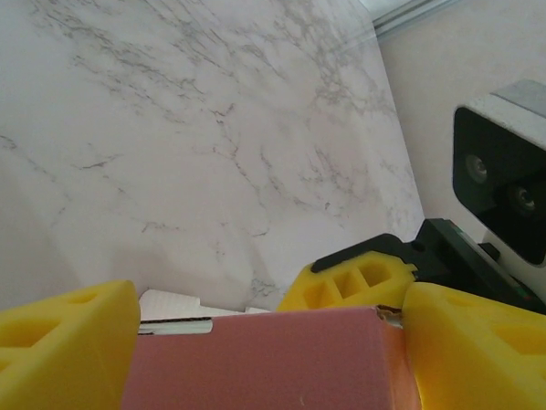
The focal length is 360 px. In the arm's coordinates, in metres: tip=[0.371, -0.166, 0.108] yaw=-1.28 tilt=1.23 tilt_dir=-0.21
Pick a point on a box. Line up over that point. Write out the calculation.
Box: pixel (321, 359)
Where the gripper would land: (270, 300)
Gap right in the picture ≈ -0.005 m, after correcting for the viewing angle (in raw pixels, the point is right of the landing spot)
Gap up in the picture ≈ -0.014 m
Picture right, in the arm's axes = (cos(yaw), sin(yaw)) = (cos(-1.28), sin(-1.28)) = (0.287, -0.958)
Picture up, in the arm's axes = (-sin(yaw), cos(yaw)) = (0.958, 0.287)
Move = gap right × picture right + gap up × picture up = -0.005 × (0.287, -0.958) + (-0.014) × (0.958, 0.287) = (-0.015, 0.001) m
New position = tip + move = (0.371, -0.166) + (-0.015, 0.001) = (0.356, -0.165) m
Length of the move = √((-0.015)² + 0.001²) = 0.015 m
Lined up before the move (within 0.02 m)? 0.015 < 0.02, so yes
